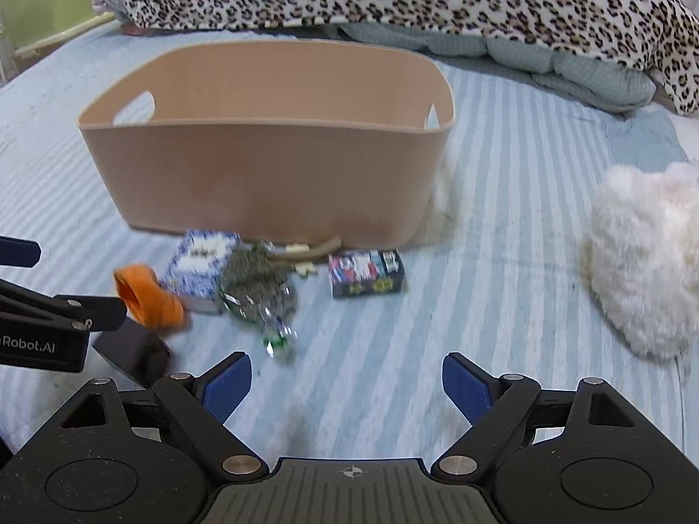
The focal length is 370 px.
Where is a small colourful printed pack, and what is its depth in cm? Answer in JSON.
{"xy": [367, 273], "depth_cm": 25.1}
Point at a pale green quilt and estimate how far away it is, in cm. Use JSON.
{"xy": [566, 62], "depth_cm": 54.5}
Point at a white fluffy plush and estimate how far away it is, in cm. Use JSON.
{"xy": [664, 248], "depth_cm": 20.4}
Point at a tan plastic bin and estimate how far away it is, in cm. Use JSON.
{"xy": [266, 175], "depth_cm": 23.1}
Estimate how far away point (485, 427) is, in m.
0.071
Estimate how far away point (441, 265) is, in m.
0.291
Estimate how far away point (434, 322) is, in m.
0.257
